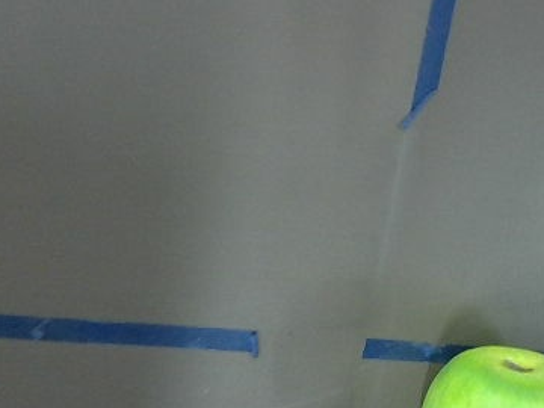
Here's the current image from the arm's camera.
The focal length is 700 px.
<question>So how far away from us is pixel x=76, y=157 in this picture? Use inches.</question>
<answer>Roughly 10.7 inches.</answer>
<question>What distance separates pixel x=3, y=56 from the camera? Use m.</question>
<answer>Somewhere near 0.261 meters.</answer>
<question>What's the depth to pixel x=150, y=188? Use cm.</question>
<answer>Looks like 27.9 centimeters.</answer>
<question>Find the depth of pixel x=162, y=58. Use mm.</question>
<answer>I'd estimate 268 millimeters.</answer>
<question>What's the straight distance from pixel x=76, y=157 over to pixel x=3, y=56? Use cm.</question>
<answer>Looks like 4.3 centimeters.</answer>
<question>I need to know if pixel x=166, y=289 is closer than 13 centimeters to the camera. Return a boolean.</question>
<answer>False</answer>
